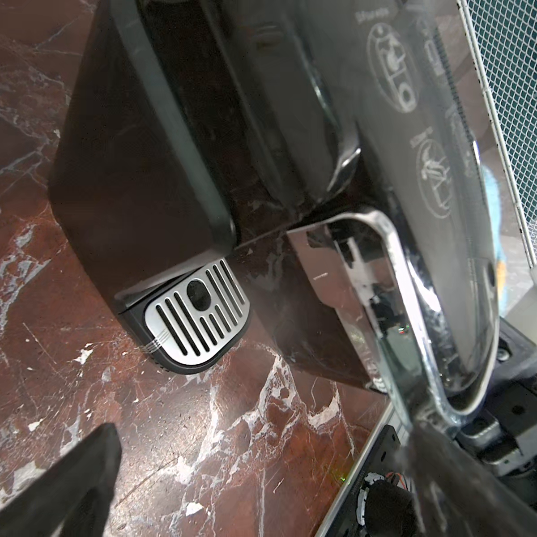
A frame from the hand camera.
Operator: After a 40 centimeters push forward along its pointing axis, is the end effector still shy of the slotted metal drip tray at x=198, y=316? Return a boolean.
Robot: false
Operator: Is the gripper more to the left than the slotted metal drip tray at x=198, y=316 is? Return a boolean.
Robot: false
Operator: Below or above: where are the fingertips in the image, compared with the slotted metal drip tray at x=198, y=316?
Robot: below
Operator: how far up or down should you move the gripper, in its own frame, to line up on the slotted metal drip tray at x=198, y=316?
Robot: down by 7.1 centimeters
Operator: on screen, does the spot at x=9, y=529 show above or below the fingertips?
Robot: below
